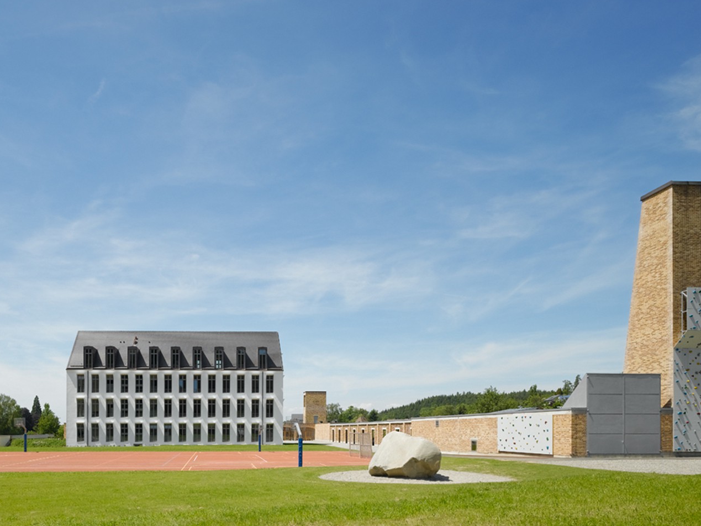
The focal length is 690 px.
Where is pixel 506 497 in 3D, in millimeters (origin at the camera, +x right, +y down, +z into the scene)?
(3555, 5345, 15731)

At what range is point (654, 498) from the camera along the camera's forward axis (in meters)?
15.4

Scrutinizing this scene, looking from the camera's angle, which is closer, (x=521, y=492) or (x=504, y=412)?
(x=521, y=492)

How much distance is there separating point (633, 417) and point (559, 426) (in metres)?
4.25

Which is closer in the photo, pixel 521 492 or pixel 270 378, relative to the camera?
pixel 521 492

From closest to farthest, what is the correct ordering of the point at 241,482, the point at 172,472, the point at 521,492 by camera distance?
1. the point at 521,492
2. the point at 241,482
3. the point at 172,472

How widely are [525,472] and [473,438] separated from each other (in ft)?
76.8

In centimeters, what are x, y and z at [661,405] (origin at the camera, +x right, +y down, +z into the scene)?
(1848, 847, 4135)

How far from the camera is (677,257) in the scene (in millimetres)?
41758

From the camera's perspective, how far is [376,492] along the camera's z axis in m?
18.6

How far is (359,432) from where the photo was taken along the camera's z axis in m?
75.6

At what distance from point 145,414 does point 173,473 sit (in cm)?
5292

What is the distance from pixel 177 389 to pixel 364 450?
1632 inches

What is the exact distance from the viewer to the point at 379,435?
7288 cm

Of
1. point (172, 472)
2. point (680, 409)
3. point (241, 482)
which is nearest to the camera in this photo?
point (241, 482)

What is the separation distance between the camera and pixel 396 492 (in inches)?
732

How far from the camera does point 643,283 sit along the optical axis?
1754 inches

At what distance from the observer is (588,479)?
63.7 ft

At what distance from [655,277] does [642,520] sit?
33.3 metres

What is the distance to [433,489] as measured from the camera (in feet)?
63.3

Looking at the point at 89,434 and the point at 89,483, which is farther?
the point at 89,434

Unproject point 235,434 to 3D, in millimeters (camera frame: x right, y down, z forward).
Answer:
(-13024, 19357, 77214)

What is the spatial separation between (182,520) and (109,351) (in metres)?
67.9
